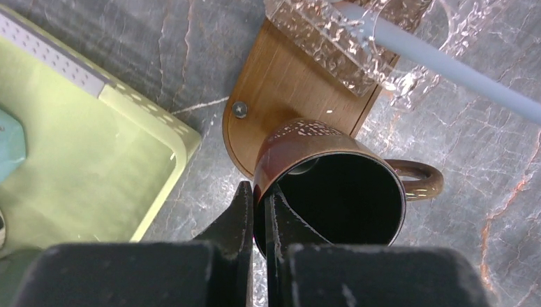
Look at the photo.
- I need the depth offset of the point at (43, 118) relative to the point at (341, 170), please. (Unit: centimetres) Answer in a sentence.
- It's 8.3 cm farther away.
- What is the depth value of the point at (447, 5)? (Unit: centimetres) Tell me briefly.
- About 14.4 cm from the camera.
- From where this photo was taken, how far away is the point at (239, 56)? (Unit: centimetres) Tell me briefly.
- 24.9 cm.
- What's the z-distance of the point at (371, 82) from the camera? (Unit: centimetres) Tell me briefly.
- 22.2 cm or so.
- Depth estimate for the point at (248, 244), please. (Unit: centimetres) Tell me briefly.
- About 7.5 cm.
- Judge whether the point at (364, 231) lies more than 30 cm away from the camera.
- No
